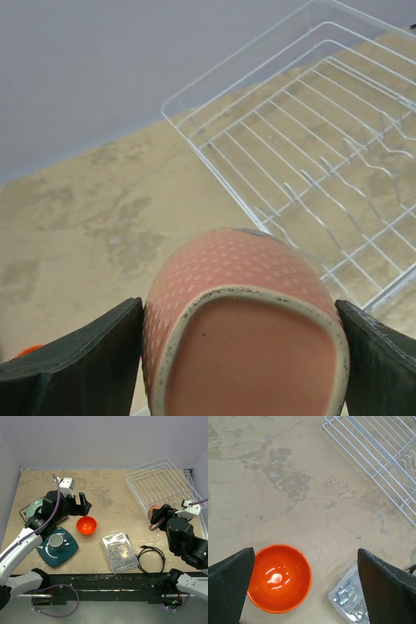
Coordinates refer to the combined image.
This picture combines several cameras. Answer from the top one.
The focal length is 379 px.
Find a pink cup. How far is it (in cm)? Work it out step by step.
Position in the image: (245, 270)
Edges: (144, 323), (341, 323)
Size in the image = 341 - 144 = 197 px
Real size ≈ 6.1 cm
Distance = focal length × real size / size in the image = 379 × 6.1 / 197 = 11.7 cm
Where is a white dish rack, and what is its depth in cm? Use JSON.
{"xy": [393, 148], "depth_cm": 52.4}
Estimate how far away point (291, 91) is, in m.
0.649
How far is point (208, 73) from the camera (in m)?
0.670
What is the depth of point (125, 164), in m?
0.682
